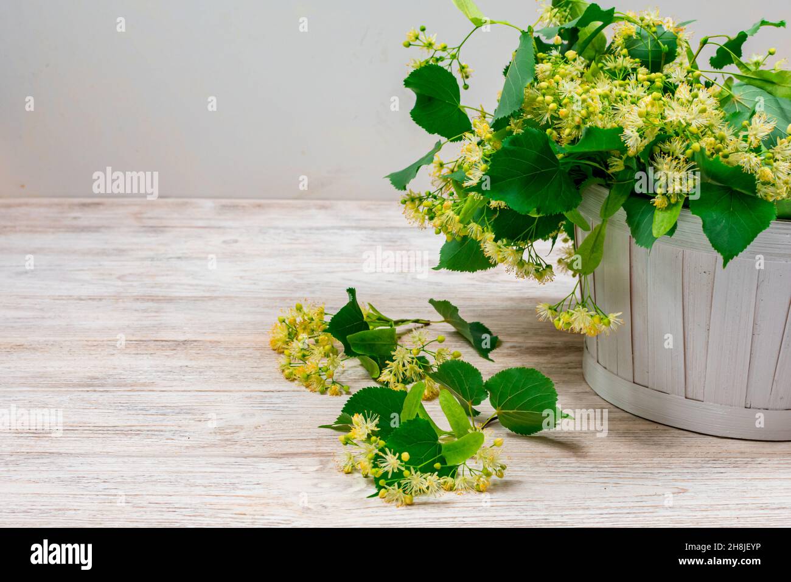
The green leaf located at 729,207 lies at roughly 78.5 centimeters from the camera.
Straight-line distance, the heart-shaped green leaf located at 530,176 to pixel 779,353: 22.6 centimeters.
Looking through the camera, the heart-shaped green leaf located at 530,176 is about 82.0 centimeters away.
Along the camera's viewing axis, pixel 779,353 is 84.4 centimeters out.
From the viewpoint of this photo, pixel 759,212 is 77.8 centimeters away.
